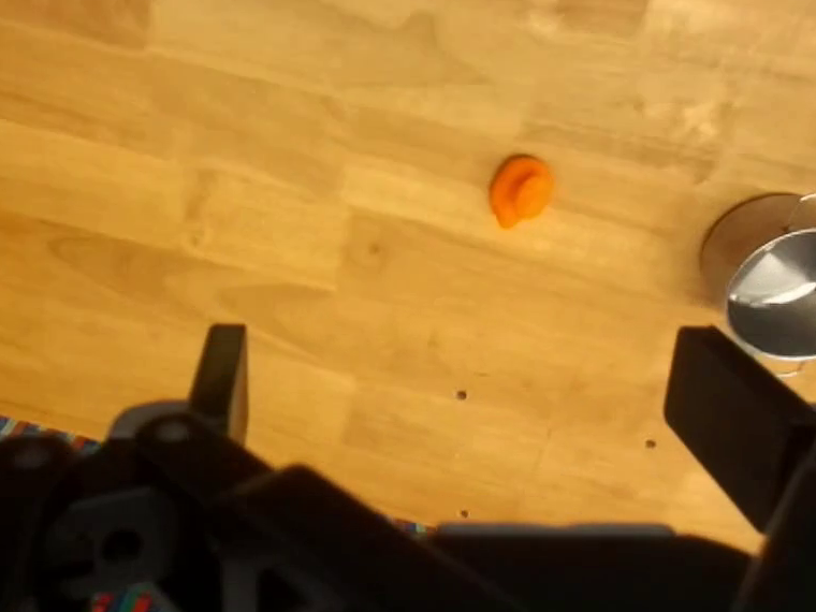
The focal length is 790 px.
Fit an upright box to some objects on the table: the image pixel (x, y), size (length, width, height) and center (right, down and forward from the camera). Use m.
- small orange object: [521, 189], [0.049, 0.037, 0.022], [0.076, -0.082, 0.563] m

